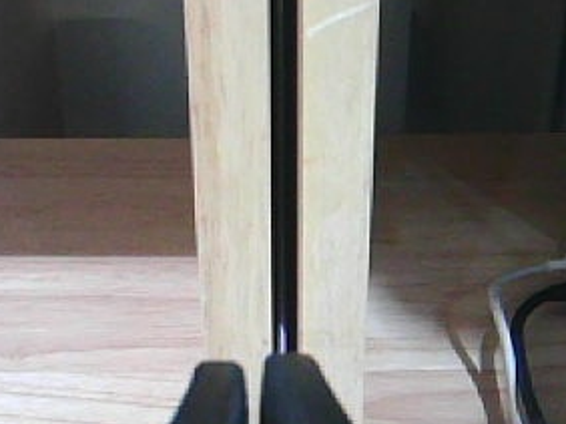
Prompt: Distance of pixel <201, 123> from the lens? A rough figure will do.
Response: 22 centimetres.

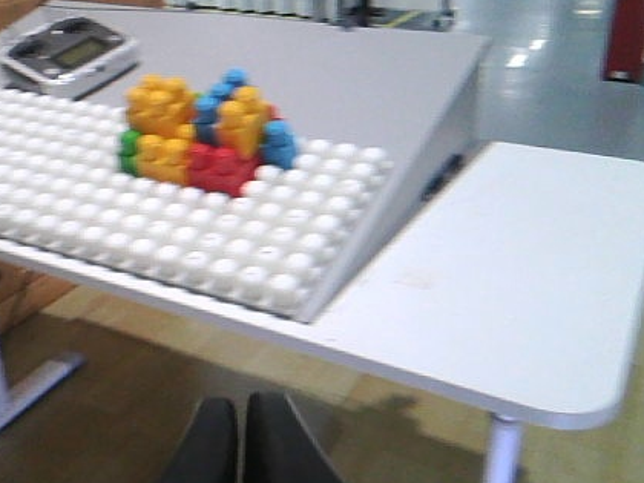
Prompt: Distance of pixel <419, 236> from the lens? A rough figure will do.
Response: 79 centimetres.

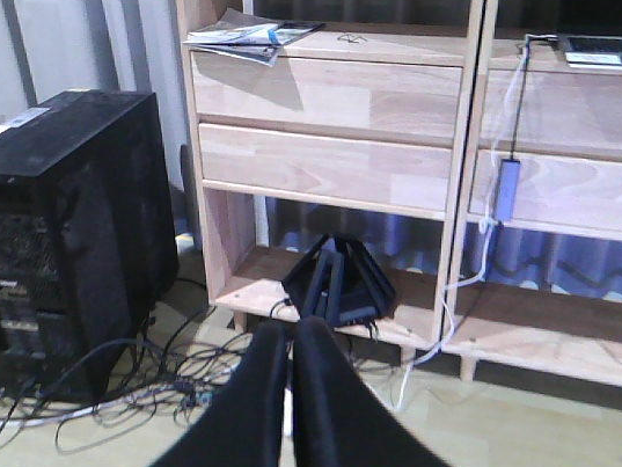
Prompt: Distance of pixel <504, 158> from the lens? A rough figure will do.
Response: 109 centimetres.

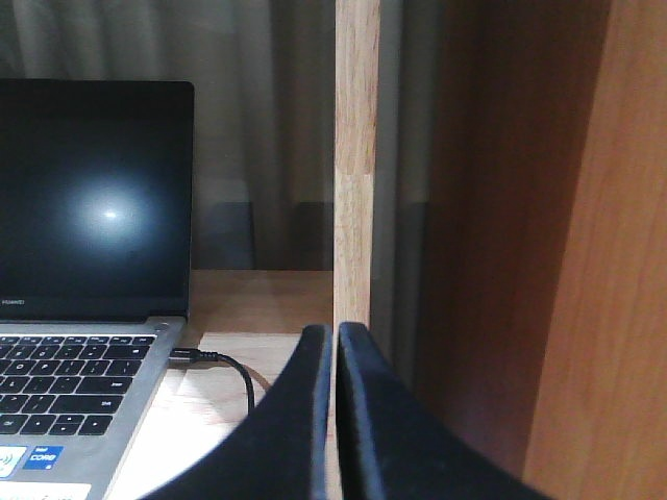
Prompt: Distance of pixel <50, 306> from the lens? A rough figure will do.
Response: 47 centimetres.

